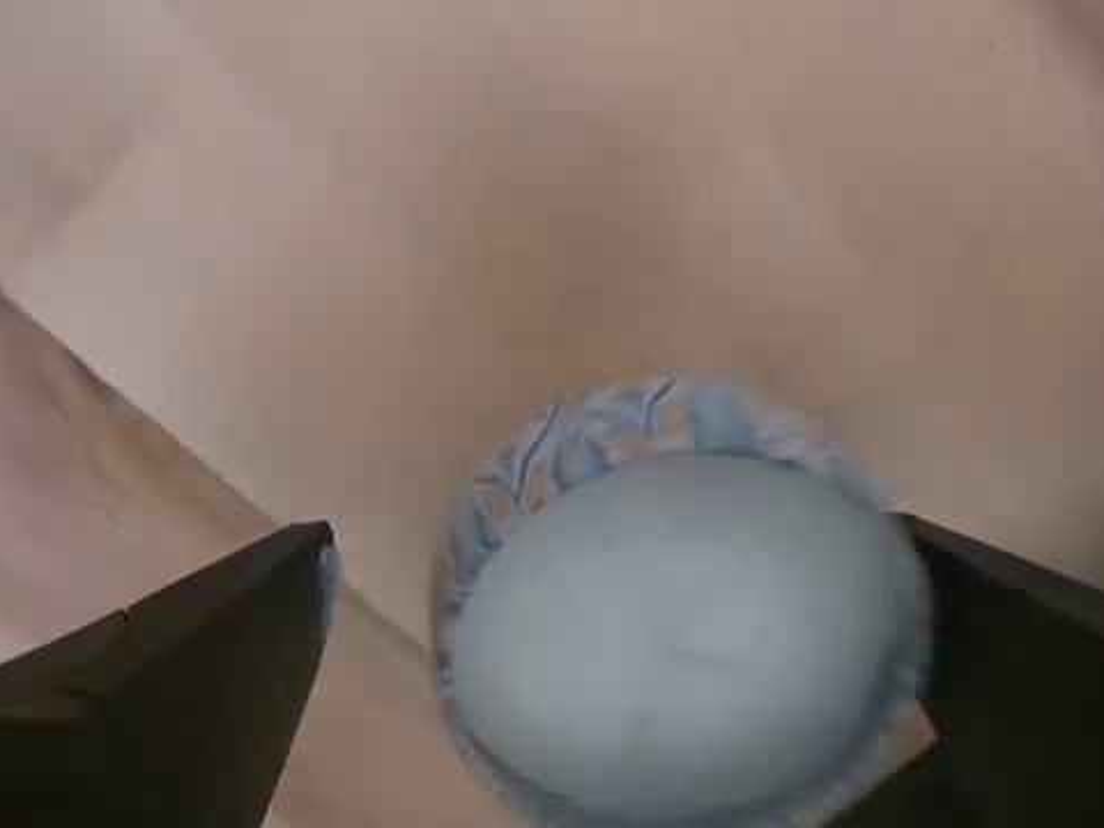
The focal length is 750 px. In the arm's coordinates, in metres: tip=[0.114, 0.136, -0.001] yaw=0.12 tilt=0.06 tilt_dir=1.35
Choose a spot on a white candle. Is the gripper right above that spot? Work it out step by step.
White candle: at (675, 610)
Where the gripper would land: (612, 540)
Error right in the image ≈ 0.004 m
Error up in the image ≈ 0.002 m
Image right, in the arm's axes = (cos(yaw), sin(yaw)) = (cos(0.12), sin(0.12)) = (0.993, 0.120)
Image up, in the arm's axes = (-sin(yaw), cos(yaw)) = (-0.120, 0.993)
Move = error right · image right + error up · image up = 0.004 · (0.993, 0.120) + 0.002 · (-0.120, 0.993) = (0.004, 0.002) m
Goal = tip + move = (0.114, 0.136) + (0.004, 0.002) = (0.118, 0.138) m
Length of the move = √(0.004² + 0.002²) = 0.004 m
Lined up (within 0.02 m)? 0.004 < 0.02, so yes
